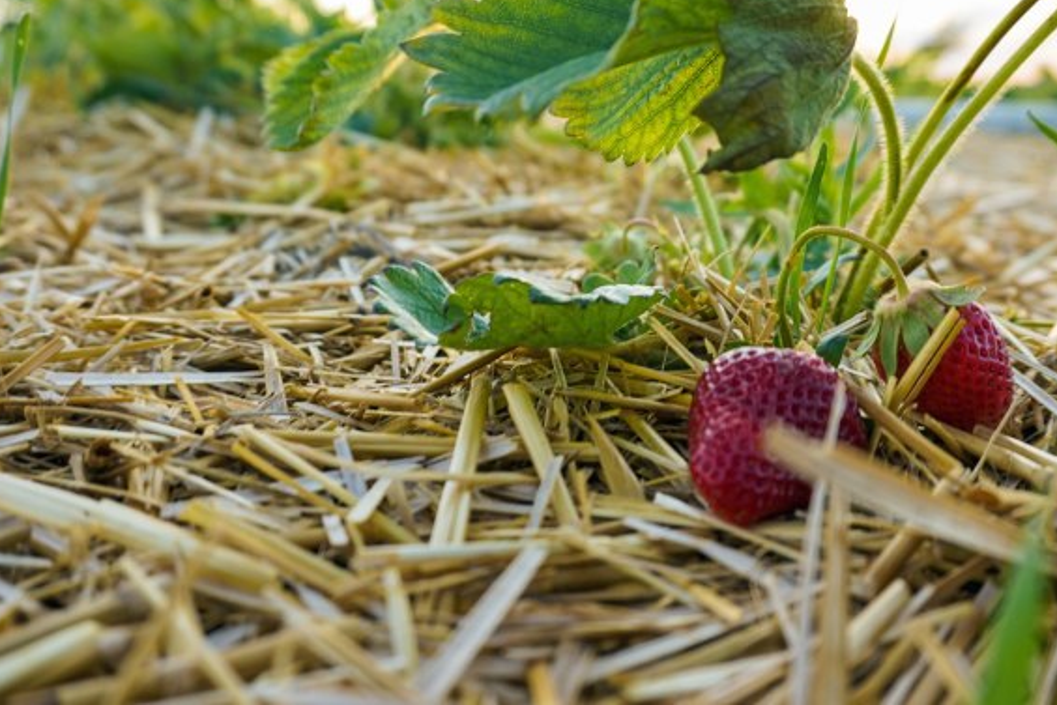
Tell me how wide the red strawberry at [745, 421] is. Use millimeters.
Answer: 31
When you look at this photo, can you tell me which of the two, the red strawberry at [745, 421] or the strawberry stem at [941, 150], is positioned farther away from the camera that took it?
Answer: strawberry stem
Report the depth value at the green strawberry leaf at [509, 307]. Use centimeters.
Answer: 29
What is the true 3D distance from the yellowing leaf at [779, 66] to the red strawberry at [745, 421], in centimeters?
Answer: 6
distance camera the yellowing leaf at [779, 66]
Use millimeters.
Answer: 278
